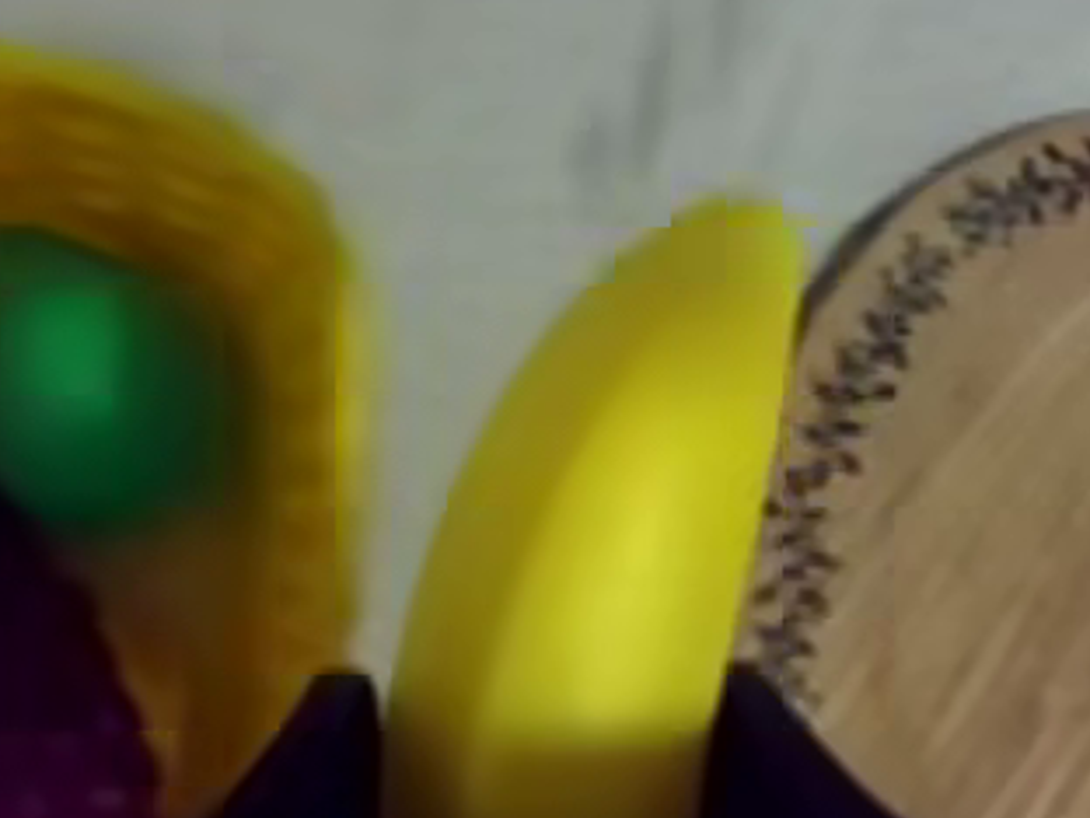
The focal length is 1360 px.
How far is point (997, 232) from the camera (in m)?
0.43
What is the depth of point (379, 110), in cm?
40.1
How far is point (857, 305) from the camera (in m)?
0.41
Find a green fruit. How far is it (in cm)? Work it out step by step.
Position in the image: (99, 379)
Endpoints: (101, 256), (101, 529)
Span in pixels = 529 - 256 = 273 px
Real span ≈ 7.0 cm
Depth = focal length · real span / span in pixels = 1360 · 7.0 / 273 = 34.9 cm
